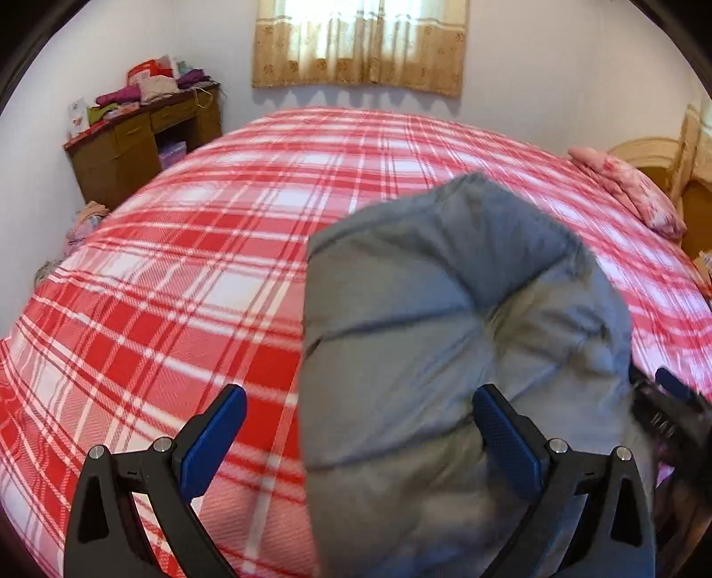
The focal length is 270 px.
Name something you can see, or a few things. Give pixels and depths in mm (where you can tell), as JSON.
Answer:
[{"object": "wooden desk", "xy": [133, 138]}, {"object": "grey padded jacket", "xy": [450, 337]}, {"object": "beige curtain", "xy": [360, 40]}, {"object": "red-and-white plaid bedspread", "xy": [177, 276], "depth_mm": 229}]

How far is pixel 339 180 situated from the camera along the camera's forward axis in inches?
14.73

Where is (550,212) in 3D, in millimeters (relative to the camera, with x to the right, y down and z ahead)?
(341, -165, 380)

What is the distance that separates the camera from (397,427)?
9.5 cm

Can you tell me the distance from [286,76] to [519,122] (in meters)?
1.71

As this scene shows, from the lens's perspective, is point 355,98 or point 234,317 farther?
point 355,98

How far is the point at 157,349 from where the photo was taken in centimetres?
17.5

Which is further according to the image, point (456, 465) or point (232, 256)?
point (232, 256)

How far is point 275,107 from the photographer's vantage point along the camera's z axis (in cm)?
162.3

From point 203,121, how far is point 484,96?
79.90 inches

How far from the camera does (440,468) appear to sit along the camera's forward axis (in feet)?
0.28

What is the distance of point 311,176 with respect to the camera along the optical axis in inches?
14.97

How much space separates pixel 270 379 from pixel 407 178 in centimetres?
36.1

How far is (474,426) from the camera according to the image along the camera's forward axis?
9.8 cm

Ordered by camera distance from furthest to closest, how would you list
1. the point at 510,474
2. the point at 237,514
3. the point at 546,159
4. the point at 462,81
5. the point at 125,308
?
1. the point at 462,81
2. the point at 546,159
3. the point at 125,308
4. the point at 237,514
5. the point at 510,474

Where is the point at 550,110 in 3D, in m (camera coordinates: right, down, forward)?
(1.422, -1.445, 1.259)

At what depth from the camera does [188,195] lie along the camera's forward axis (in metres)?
0.34

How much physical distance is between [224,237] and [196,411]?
0.635 feet
